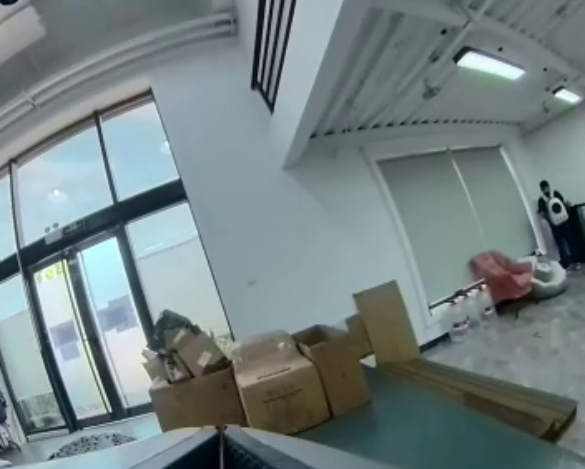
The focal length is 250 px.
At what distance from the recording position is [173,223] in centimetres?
290.4

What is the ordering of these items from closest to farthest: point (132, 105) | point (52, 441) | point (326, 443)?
point (326, 443), point (52, 441), point (132, 105)

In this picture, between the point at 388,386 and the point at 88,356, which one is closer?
the point at 388,386

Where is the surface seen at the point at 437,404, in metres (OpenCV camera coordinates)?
(0.999, 0.986, 1.343)

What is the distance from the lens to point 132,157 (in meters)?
3.007

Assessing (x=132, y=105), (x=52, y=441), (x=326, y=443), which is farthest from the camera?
(x=132, y=105)

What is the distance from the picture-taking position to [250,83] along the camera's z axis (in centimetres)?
340.9

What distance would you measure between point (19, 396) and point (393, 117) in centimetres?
644.6

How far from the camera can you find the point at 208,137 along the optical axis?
9.997ft

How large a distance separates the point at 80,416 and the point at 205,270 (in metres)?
2.624

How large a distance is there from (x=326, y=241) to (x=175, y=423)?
8.012ft

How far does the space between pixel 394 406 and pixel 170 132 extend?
3.637 meters

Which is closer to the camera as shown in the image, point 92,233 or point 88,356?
point 88,356

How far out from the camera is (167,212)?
292.5cm

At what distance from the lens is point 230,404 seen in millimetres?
1735

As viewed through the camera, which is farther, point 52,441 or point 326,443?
point 52,441

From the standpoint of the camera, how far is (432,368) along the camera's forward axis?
7.060 ft

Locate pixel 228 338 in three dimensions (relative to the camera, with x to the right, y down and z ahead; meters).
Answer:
(-0.696, 1.168, 2.621)

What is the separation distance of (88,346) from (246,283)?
2168 millimetres

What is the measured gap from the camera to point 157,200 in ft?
9.515

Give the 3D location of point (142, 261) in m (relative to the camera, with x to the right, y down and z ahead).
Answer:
(-1.799, 0.263, 2.690)

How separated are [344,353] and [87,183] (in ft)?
12.042

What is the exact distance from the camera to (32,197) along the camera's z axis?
99.42 inches
